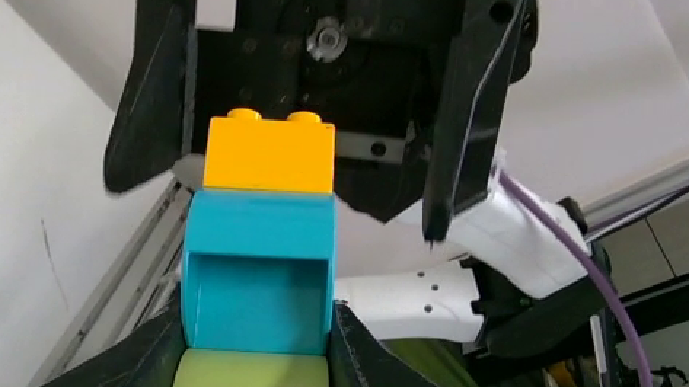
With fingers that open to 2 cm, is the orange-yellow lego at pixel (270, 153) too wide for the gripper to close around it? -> Yes
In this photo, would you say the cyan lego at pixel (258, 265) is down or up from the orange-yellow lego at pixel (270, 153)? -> Down
